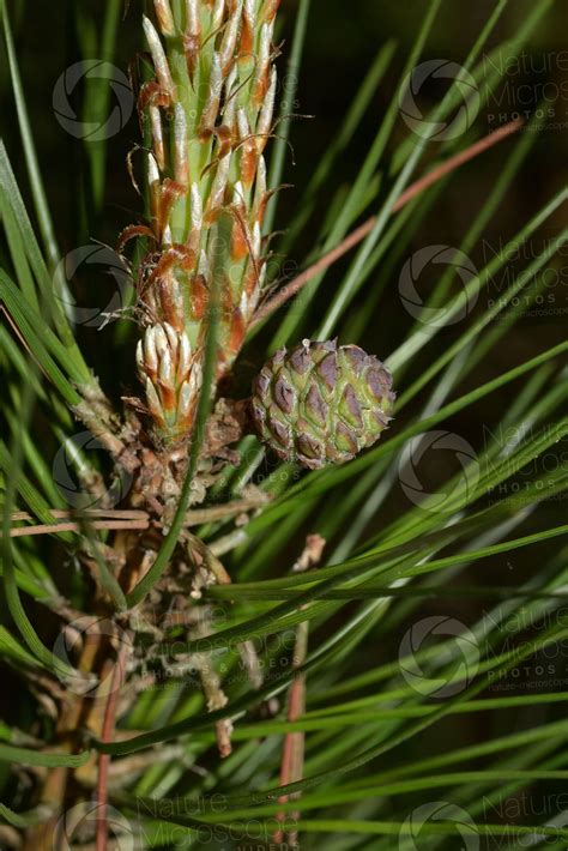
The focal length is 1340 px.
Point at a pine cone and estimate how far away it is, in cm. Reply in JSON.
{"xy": [321, 403], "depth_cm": 17.9}
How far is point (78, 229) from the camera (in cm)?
20.5
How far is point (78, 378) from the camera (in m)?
0.190
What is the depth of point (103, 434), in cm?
19.3
